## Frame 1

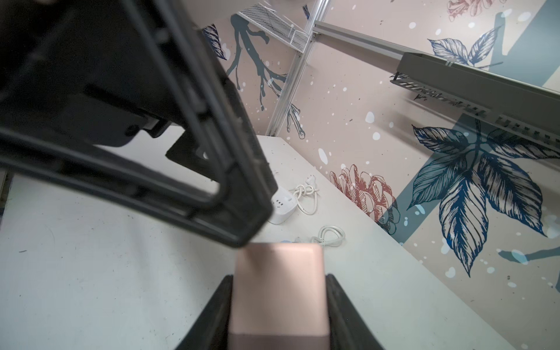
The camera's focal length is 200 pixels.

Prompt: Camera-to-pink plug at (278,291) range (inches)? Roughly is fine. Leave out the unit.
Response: 3

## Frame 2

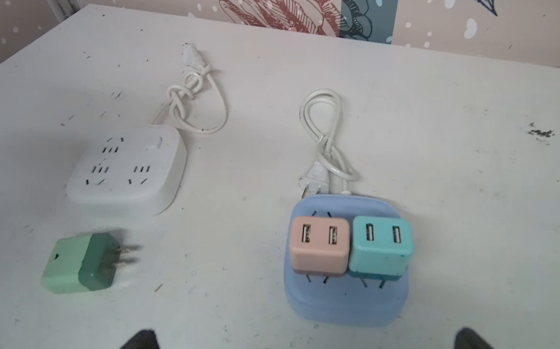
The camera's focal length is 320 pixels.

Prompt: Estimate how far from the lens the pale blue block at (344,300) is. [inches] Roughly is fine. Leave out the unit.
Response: 9

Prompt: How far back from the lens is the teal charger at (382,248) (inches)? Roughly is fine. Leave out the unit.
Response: 8

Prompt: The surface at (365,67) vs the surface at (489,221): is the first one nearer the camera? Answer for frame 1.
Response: No

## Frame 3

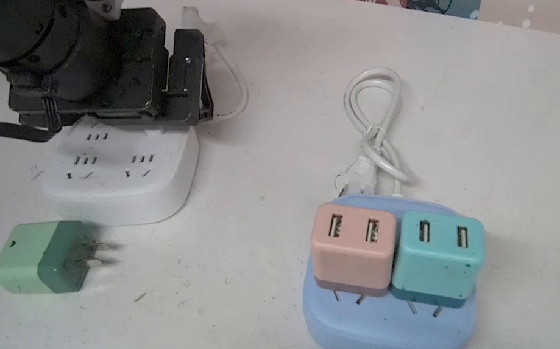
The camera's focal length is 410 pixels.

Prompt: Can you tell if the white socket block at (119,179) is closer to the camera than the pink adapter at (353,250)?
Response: No

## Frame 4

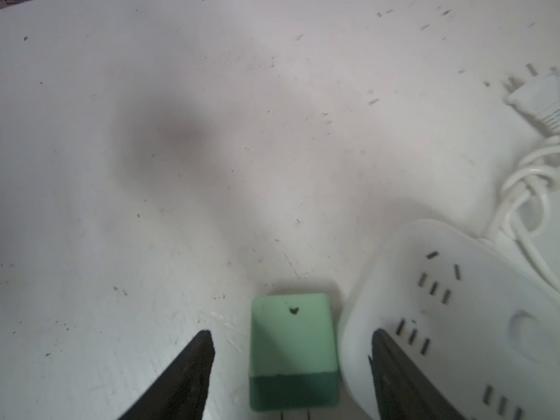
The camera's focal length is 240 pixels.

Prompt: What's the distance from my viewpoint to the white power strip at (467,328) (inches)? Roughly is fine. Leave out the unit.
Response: 4

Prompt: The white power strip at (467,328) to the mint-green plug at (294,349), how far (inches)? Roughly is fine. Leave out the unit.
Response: 3

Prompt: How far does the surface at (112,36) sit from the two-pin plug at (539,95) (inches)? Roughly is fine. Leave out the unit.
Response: 15

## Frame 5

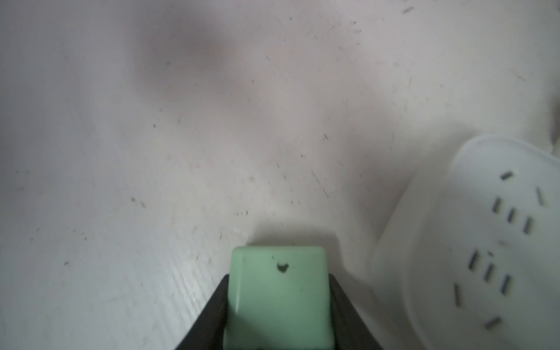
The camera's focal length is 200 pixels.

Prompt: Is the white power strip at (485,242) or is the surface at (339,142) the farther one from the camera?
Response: surface at (339,142)

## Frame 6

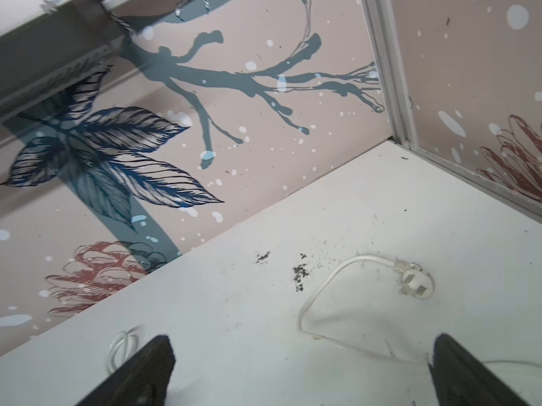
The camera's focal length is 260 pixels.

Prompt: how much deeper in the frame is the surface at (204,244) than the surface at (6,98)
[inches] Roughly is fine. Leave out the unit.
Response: 10

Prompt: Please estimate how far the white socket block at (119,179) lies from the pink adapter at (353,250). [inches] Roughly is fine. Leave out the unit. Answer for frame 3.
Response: 8

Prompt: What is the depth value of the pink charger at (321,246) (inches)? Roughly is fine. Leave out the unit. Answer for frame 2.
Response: 8

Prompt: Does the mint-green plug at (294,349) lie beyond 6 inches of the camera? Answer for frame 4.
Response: No

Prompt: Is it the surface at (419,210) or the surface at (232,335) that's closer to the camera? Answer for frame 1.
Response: surface at (232,335)

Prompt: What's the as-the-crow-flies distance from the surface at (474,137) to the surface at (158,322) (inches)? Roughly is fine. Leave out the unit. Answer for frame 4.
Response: 10

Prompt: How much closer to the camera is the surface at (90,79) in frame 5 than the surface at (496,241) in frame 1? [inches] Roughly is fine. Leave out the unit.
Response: 13

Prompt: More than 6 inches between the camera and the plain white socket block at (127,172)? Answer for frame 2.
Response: Yes

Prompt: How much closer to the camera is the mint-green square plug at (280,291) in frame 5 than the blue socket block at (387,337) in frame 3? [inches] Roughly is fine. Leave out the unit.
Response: 5

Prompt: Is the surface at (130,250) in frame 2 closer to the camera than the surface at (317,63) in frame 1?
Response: Yes

